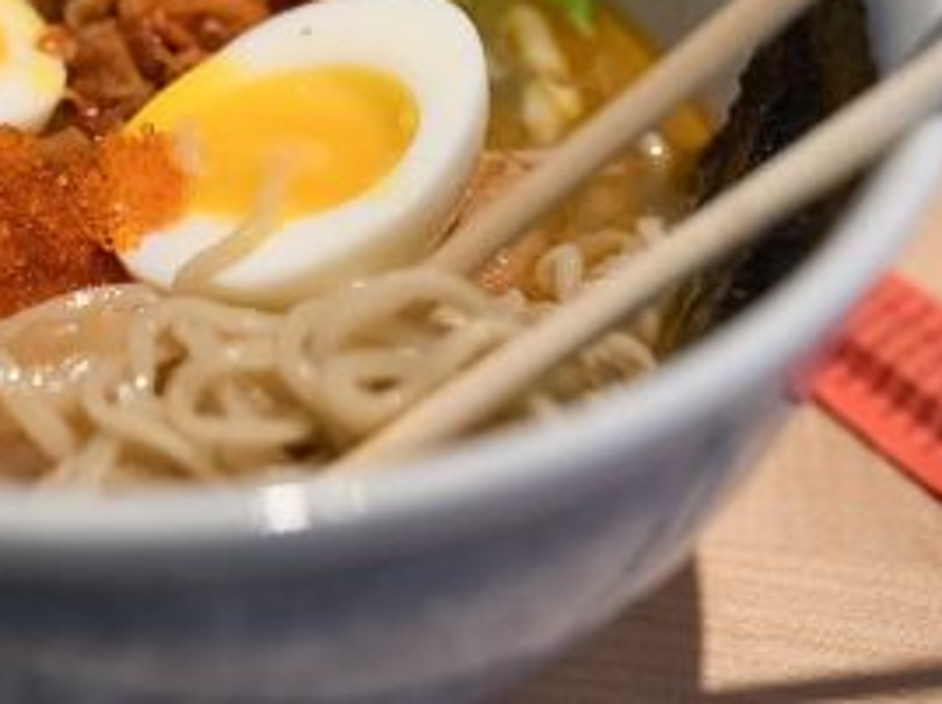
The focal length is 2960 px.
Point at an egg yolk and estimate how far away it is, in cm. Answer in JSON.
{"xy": [285, 134], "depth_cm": 37.7}
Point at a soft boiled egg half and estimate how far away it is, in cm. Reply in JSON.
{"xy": [320, 148], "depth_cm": 37.5}
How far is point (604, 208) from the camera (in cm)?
38.7
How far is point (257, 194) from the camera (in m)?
0.367
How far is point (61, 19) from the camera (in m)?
0.422
